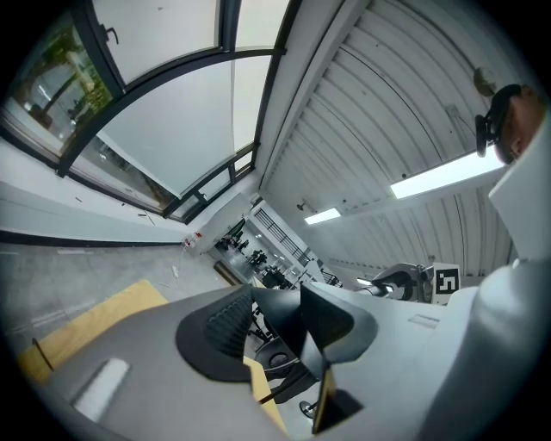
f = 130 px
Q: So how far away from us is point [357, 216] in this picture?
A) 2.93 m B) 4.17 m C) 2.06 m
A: C
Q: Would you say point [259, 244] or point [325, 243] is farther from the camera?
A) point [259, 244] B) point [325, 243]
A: A
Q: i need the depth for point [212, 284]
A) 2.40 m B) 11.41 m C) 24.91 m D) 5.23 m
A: A
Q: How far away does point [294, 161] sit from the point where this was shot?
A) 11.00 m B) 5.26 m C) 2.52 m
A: C
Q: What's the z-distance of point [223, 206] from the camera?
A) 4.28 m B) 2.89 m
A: B
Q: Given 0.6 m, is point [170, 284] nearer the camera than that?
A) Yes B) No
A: B
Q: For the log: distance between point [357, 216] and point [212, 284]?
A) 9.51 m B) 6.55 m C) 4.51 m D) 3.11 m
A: D
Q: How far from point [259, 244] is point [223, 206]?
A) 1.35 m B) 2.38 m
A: B
